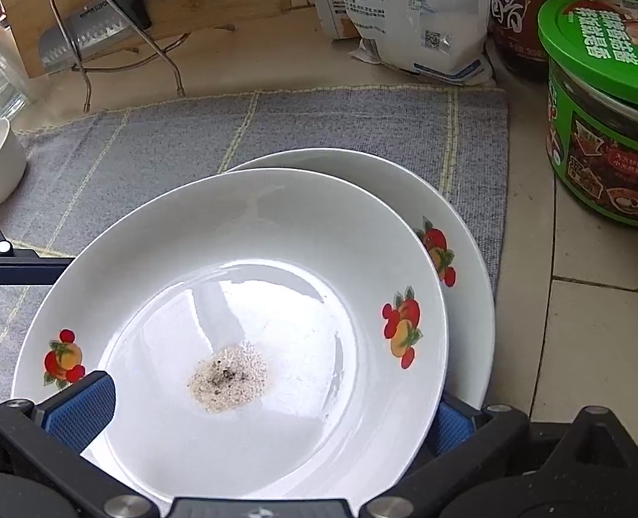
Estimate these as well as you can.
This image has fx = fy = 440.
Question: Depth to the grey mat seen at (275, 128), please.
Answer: Its depth is about 28.7 centimeters.

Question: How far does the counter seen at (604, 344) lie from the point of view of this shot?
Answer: Close to 15.9 centimeters.

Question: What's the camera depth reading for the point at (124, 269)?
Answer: It's about 18.2 centimeters away.

